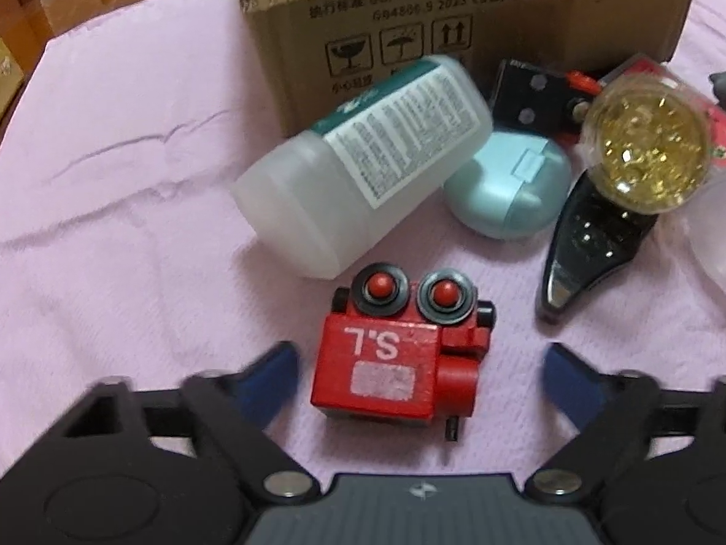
In this picture, how far from the camera is the table seen at (121, 195) (metres)? Answer in a sentence. If it isn't there, say 'null'. Answer: The estimated depth of the table seen at (121, 195) from the camera is 0.197 meters.
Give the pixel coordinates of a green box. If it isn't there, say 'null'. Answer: null
Find the red toy engine. Give the pixel, then the depth in metres. If it isn't there, say 'null'. Answer: (401, 362), 0.130 meters
Where in the image can you see a cardboard box? If it isn't there, say 'null'. Answer: (465, 11)
